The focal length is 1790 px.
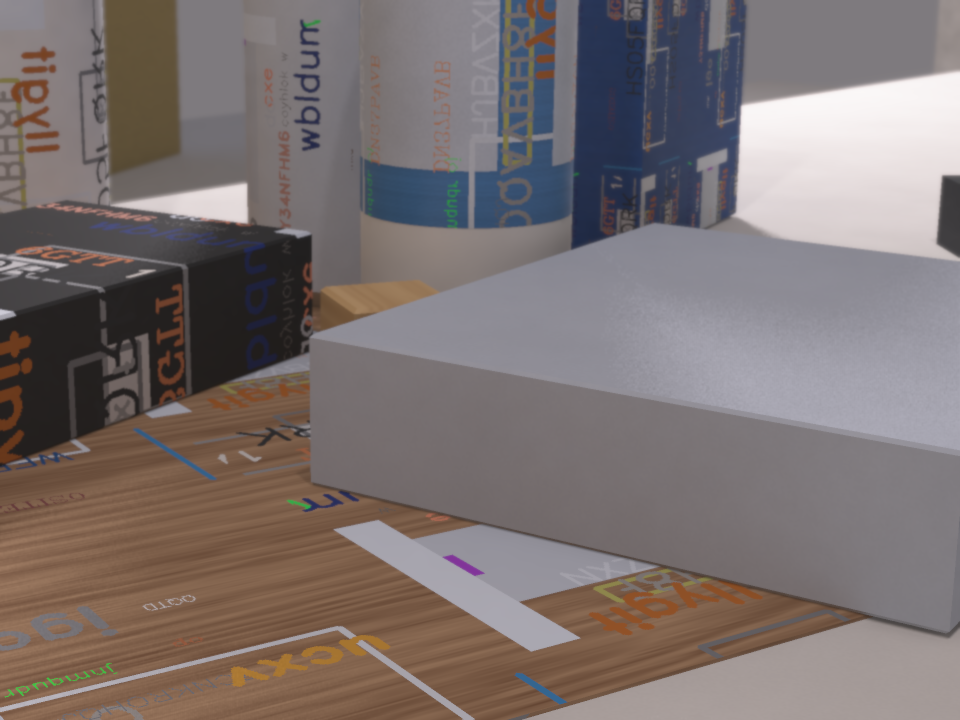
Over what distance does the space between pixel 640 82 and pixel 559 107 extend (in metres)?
0.15

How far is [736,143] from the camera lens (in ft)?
2.35

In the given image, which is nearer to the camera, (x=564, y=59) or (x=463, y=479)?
(x=463, y=479)

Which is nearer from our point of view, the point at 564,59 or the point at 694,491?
the point at 694,491

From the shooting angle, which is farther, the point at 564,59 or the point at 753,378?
the point at 564,59

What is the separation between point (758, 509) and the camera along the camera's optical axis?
0.34 meters

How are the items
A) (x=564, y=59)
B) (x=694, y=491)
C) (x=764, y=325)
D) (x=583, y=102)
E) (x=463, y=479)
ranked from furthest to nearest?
(x=583, y=102)
(x=564, y=59)
(x=764, y=325)
(x=463, y=479)
(x=694, y=491)

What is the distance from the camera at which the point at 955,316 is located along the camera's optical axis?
411mm

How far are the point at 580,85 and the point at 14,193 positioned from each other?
19.9 cm

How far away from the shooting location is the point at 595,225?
0.64 m

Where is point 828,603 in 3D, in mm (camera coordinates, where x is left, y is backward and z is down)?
(-65, -333, 45)

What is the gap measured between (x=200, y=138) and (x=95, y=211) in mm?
5452

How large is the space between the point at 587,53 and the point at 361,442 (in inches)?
11.08

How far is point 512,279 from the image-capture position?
442 mm

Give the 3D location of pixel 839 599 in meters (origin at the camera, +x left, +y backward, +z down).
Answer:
(-0.067, -0.332, 0.044)

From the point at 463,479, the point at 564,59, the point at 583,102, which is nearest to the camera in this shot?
the point at 463,479

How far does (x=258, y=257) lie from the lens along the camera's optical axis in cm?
47.9

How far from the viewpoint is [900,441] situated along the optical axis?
319mm

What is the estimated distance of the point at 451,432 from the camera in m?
0.37

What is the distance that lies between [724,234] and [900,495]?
0.19 meters

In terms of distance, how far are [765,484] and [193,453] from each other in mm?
145

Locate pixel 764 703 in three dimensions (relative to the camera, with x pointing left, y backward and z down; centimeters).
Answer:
(-4.7, -29.6, 5.7)

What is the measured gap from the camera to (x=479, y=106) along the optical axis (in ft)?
1.54
